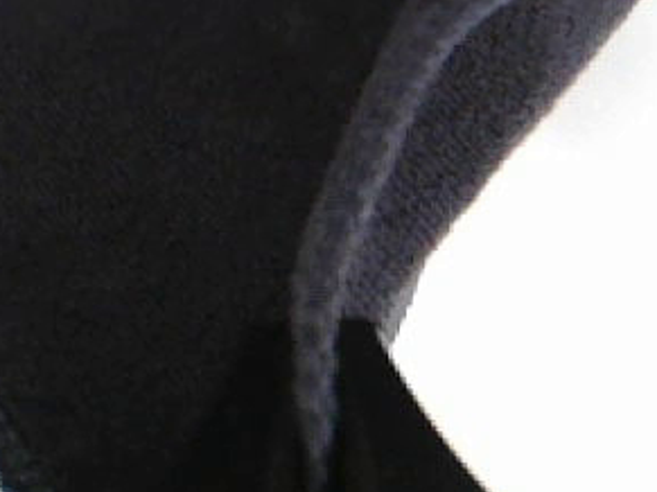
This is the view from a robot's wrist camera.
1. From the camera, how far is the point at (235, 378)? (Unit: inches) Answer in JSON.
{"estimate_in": 4.1}
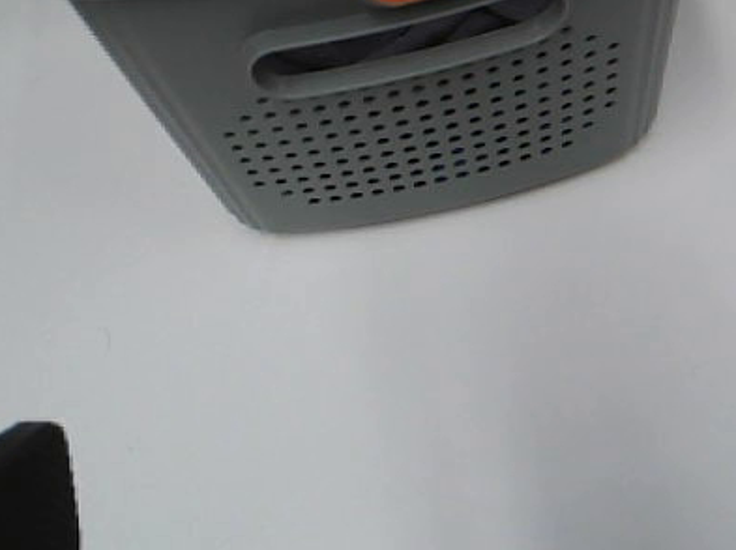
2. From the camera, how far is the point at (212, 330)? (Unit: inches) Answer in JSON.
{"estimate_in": 18.4}
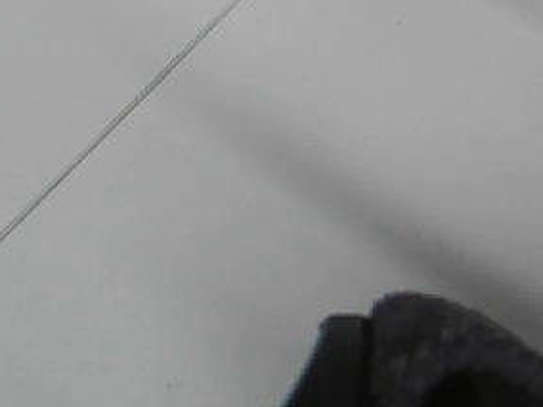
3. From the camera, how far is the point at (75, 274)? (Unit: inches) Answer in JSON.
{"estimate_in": 19.8}
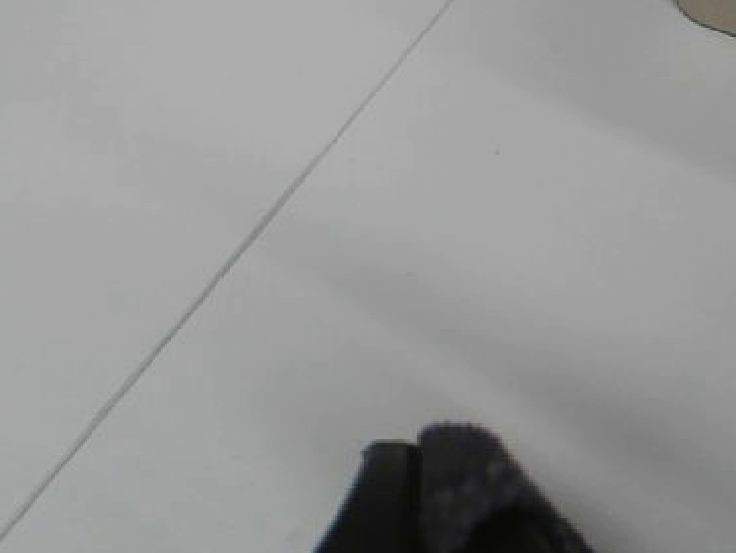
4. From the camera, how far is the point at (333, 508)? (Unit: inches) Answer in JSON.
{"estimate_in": 18.6}
